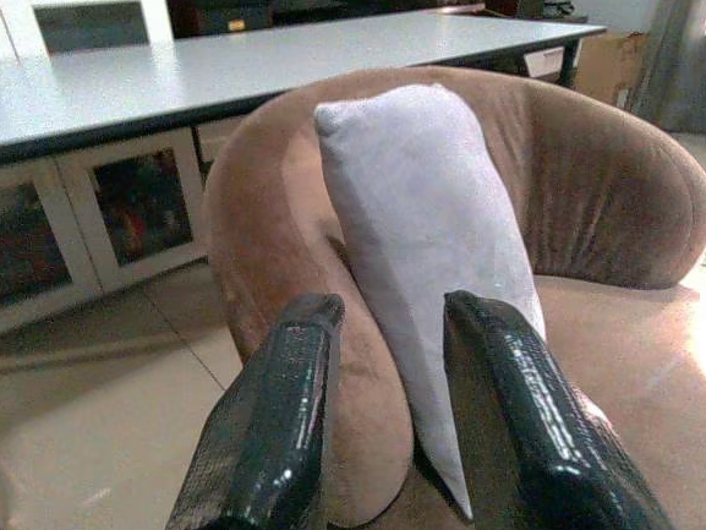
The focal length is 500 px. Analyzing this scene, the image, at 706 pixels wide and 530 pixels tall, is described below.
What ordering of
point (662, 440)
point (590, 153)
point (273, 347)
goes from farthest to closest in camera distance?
point (590, 153) → point (662, 440) → point (273, 347)

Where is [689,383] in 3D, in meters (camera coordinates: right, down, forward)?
(0.450, 0.159, 0.660)

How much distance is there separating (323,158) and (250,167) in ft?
0.492

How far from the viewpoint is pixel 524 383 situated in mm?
66

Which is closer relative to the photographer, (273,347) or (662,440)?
(273,347)

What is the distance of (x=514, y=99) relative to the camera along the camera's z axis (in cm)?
85.5

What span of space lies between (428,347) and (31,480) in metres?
0.877

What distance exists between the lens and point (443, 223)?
18.11 inches

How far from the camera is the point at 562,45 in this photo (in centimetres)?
117.6

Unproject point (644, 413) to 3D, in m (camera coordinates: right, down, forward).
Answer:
(0.362, 0.184, 0.613)

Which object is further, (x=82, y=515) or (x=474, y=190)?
(x=82, y=515)

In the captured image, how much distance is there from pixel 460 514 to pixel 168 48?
1044 millimetres

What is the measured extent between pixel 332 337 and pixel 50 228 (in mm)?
1348

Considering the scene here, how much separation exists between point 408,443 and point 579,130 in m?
0.636

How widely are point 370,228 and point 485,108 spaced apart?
0.494m

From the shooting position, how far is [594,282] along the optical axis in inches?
35.41

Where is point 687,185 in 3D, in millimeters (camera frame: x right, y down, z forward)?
(559, -133, 825)

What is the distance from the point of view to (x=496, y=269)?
0.500 m

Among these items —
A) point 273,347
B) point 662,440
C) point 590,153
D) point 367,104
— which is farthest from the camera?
point 590,153

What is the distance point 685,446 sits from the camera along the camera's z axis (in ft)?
1.894

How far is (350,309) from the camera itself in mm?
465

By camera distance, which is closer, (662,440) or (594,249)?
(662,440)

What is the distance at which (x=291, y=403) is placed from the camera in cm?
6.4
